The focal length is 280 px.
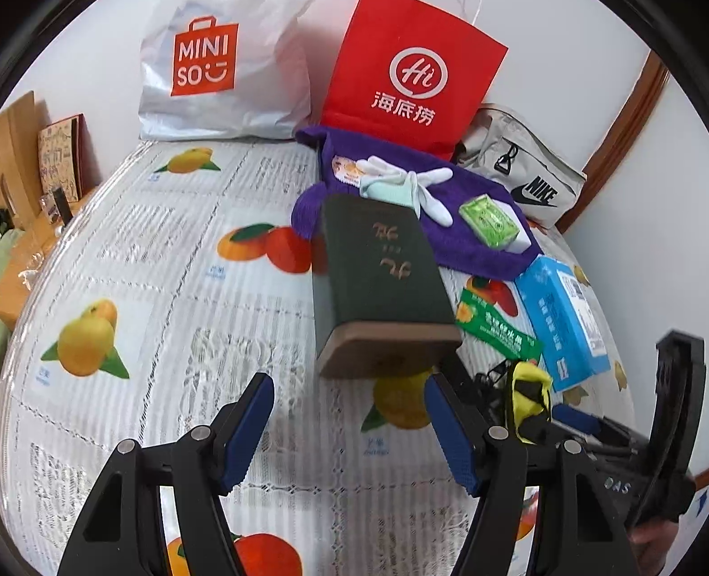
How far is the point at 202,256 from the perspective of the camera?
19.9 centimetres

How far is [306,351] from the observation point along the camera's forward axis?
0.598 ft

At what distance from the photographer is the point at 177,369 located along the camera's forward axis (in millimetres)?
143

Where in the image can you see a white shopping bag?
[218,71]

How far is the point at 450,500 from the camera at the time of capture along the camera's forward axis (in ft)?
0.471

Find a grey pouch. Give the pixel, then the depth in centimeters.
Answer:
(528, 174), 41.2 centimeters

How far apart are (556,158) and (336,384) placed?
59.1 centimetres

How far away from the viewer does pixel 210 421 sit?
13.2 cm

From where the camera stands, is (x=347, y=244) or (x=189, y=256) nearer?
(x=347, y=244)

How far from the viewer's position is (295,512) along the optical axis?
0.116 meters

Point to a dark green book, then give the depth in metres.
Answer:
(380, 282), 0.156 metres

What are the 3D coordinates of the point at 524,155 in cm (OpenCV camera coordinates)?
(31.2, -25.0, 39.4)

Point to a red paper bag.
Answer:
(408, 71)

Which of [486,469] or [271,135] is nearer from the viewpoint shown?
[486,469]

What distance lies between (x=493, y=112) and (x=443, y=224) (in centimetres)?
27.7

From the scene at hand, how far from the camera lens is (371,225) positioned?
7.24 inches

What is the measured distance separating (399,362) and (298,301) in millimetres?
87

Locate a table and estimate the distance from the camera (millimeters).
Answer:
(143, 282), 167 millimeters

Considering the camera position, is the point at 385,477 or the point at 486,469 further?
the point at 385,477

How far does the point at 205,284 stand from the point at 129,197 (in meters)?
0.162

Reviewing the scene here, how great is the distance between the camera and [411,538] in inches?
4.78

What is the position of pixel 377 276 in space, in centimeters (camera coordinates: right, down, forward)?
(1.3, -0.7, 15.8)
